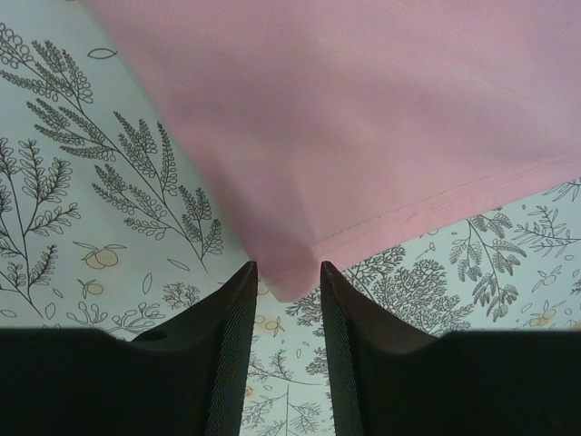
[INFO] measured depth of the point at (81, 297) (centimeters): 16.2
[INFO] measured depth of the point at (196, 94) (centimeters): 11.6
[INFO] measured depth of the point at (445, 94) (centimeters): 12.7
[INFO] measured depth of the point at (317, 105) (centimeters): 12.3
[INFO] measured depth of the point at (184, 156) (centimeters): 13.0
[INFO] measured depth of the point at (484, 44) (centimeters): 12.0
